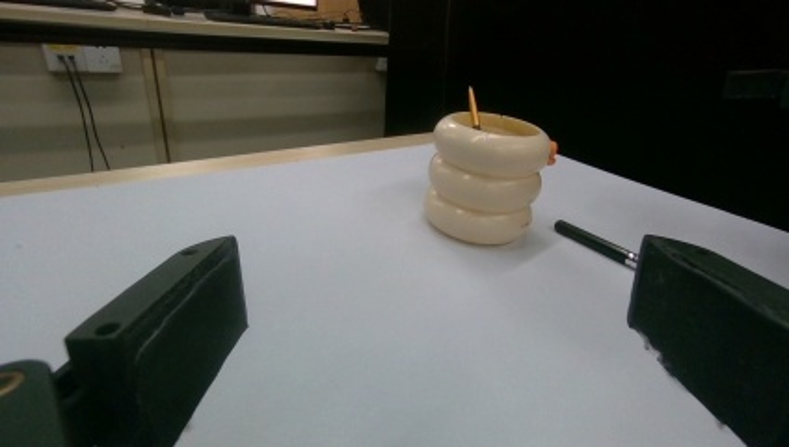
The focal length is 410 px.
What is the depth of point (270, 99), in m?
1.588
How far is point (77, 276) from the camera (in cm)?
26.4
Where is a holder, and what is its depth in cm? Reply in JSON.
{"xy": [484, 176], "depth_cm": 33.2}
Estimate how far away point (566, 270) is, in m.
0.339
